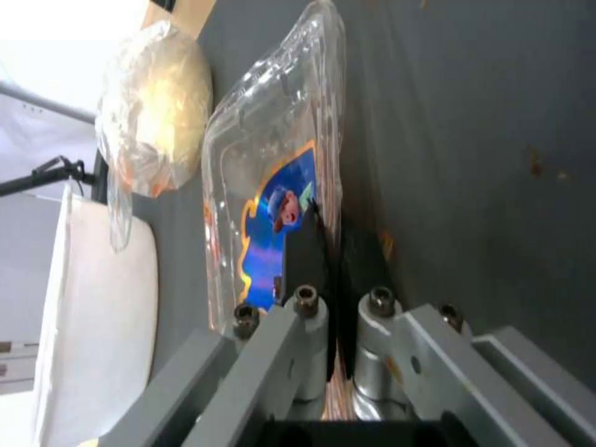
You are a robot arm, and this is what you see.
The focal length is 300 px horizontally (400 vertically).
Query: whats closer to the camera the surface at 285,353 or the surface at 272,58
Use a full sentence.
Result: Measured from the camera, the closer of the surface at 285,353 and the surface at 272,58 is the surface at 285,353.
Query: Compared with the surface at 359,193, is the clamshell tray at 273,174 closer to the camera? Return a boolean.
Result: False
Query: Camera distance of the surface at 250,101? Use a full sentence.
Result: From where the picture was taken, the surface at 250,101 is about 18.7 cm away.
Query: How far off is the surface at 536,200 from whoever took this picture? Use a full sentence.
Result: The distance from the camera to the surface at 536,200 is 9.0 cm.
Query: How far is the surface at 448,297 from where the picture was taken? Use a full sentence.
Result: Relative to the camera, the surface at 448,297 sits at a depth of 10.6 cm.
